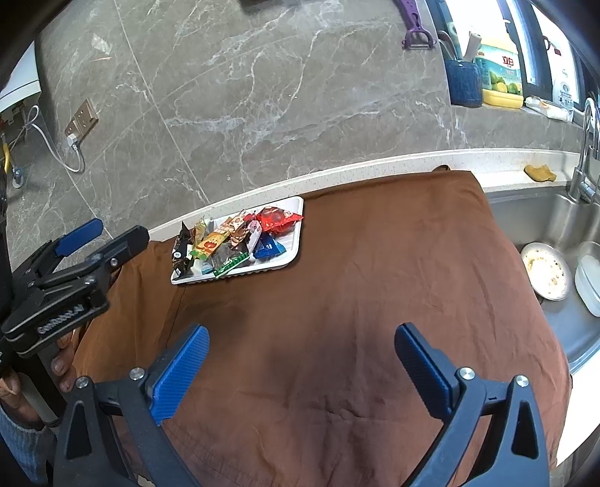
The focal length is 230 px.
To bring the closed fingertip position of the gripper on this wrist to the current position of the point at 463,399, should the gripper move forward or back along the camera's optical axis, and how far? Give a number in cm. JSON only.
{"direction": "back", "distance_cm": 8.0}

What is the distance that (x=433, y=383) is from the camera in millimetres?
66

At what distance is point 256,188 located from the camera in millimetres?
520

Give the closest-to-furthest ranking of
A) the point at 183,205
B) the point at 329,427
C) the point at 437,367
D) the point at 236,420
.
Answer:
the point at 437,367
the point at 329,427
the point at 236,420
the point at 183,205

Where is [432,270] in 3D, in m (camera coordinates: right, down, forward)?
(0.187, 0.018, 0.289)

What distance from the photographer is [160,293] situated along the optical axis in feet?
1.471

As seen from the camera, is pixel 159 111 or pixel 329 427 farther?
pixel 159 111

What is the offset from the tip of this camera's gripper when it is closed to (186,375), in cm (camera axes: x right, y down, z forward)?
(-5.0, 1.4, -4.9)

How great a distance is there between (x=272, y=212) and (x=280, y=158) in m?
0.142

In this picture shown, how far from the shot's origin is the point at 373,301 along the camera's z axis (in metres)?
0.290

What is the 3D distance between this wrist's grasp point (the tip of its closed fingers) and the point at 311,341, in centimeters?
16.7

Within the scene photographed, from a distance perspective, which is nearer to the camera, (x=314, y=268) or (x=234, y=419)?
(x=234, y=419)

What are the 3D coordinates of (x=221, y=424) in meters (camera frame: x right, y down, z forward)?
(-0.100, 0.211, 0.221)

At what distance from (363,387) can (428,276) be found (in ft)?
0.567

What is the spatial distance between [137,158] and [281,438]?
2.167ft

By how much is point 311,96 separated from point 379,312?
1.316ft

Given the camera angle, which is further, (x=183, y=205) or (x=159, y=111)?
(x=183, y=205)

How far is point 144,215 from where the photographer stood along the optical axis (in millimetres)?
576

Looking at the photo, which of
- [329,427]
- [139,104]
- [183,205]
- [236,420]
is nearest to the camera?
[329,427]

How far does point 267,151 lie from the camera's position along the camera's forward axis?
0.453 m

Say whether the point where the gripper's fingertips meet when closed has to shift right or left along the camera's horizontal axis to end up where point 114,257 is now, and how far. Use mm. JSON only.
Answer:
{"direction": "left", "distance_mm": 130}

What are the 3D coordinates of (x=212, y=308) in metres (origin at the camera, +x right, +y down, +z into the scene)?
(-0.154, 0.089, 0.373)

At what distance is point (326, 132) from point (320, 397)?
0.459 metres

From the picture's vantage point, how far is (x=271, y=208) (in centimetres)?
42.1

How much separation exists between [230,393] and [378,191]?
0.455 metres

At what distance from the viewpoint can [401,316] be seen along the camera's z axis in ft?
0.858

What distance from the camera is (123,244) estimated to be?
0.426 feet
